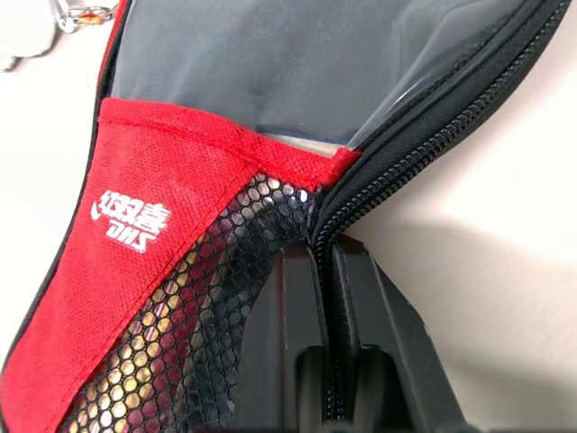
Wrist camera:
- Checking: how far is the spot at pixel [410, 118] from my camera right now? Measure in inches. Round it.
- Approximately 3 in.
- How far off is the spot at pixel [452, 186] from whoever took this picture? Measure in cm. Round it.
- Approximately 10 cm.
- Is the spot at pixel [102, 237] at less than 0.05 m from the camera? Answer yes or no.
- No.
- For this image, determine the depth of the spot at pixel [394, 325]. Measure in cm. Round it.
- Approximately 6 cm.
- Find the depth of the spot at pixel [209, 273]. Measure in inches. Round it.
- Approximately 4 in.
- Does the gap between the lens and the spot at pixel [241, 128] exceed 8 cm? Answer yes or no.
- Yes.
